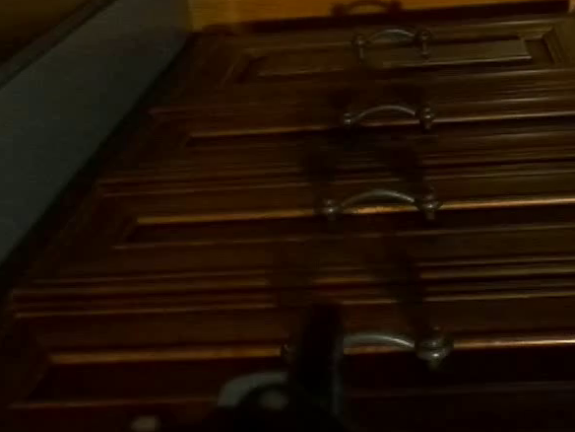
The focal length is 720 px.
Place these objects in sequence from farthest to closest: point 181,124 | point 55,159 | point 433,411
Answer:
point 181,124 → point 55,159 → point 433,411

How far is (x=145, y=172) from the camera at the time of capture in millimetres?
683

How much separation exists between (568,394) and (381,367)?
10.4 centimetres

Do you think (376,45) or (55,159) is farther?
(376,45)

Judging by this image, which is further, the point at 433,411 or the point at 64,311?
the point at 64,311

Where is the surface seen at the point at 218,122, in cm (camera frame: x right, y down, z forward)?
(-6.8, -9.5, 76.6)

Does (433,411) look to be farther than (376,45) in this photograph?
No

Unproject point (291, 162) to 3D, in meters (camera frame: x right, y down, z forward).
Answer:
(0.005, -0.048, 0.656)

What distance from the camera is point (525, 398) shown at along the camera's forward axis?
14.36 inches

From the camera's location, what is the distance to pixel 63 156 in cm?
70.5

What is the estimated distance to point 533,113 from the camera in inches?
26.57

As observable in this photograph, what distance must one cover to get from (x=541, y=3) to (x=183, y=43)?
0.513m

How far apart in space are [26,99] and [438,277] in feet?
1.305

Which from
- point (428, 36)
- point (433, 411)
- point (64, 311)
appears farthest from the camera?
point (428, 36)

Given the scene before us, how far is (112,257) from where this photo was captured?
1.837 feet

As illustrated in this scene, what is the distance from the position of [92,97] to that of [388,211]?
0.368 meters

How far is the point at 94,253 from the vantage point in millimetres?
570

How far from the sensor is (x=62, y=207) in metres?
0.660

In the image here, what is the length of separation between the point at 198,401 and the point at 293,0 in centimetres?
79.3

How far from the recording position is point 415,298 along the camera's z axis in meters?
0.456

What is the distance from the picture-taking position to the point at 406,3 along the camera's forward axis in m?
1.056

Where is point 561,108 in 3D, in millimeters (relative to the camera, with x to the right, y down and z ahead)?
(264, -104, 674)

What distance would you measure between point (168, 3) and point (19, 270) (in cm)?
55.3
